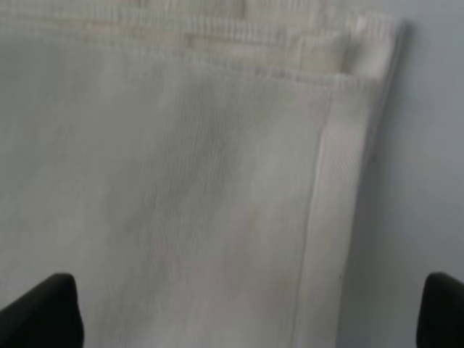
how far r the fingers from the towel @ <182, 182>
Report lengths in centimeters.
8.2 cm
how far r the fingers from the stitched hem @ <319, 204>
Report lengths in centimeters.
9.4 cm
